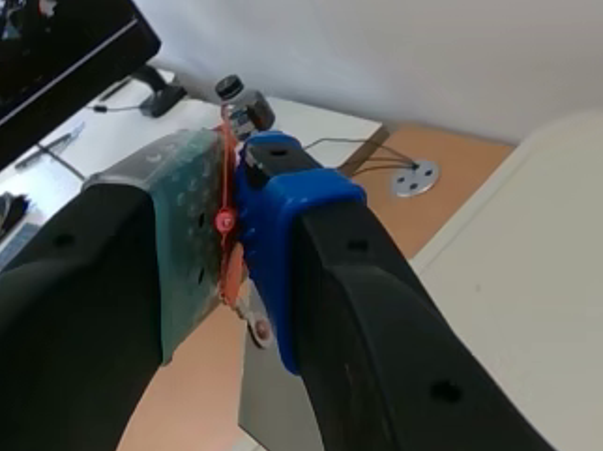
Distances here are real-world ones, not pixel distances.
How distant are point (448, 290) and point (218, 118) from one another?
1005mm

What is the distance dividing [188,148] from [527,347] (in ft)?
1.412

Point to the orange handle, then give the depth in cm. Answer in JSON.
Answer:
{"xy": [227, 208], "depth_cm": 12.7}

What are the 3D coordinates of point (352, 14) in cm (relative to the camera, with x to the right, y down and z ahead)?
(7.7, -31.4, 106.2)

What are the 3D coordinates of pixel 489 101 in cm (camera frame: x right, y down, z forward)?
(25.4, -16.7, 97.6)

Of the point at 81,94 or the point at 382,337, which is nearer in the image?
the point at 382,337

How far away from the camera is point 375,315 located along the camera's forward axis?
3.08 inches

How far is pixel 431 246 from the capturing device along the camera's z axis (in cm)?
61.1

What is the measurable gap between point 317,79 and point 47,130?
1.759ft

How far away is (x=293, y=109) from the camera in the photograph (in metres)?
1.370

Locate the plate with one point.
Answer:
[283,416]

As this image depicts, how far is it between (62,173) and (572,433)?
1.429 m

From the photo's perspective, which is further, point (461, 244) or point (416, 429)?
point (461, 244)

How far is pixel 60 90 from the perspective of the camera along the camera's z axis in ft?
4.567

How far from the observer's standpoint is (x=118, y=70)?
1.433 m

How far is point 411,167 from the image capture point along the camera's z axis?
1074 millimetres

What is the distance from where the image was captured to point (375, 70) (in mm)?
1130

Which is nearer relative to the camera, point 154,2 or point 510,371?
point 510,371

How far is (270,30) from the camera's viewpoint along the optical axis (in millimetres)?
1291
